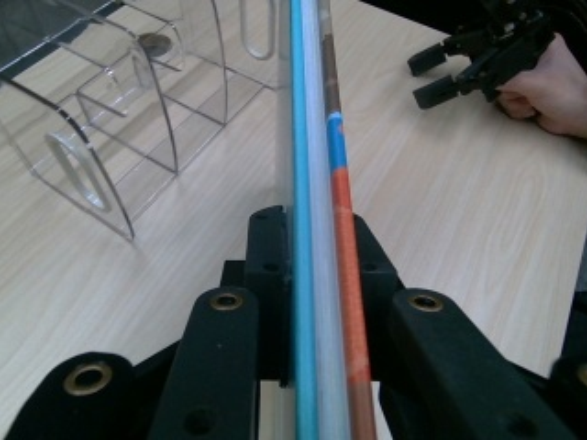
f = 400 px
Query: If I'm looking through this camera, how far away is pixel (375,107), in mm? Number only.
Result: 460
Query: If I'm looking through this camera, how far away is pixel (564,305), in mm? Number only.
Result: 351
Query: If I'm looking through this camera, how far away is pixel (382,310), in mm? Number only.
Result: 80
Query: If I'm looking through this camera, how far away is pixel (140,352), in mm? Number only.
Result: 292
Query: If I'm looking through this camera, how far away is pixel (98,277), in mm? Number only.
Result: 318
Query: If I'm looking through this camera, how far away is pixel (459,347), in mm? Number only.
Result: 63
